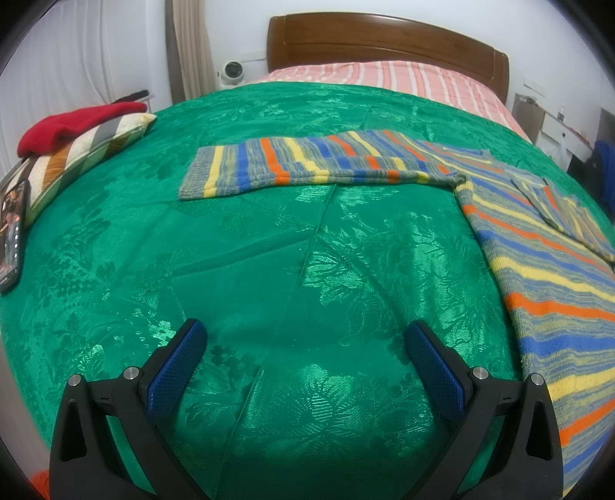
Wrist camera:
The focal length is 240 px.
Tell me which of the surface at (x=313, y=369) and the surface at (x=403, y=234) sits nearer to the lens. -> the surface at (x=313, y=369)
How far from the camera would you say the surface at (x=484, y=135) is in inches? Round it. Don't use digits. -> sixteen inches
what is distance between the surface at (x=408, y=284) and the surface at (x=114, y=334)
Measure in inches. Round it. Don't use digits. -> six inches
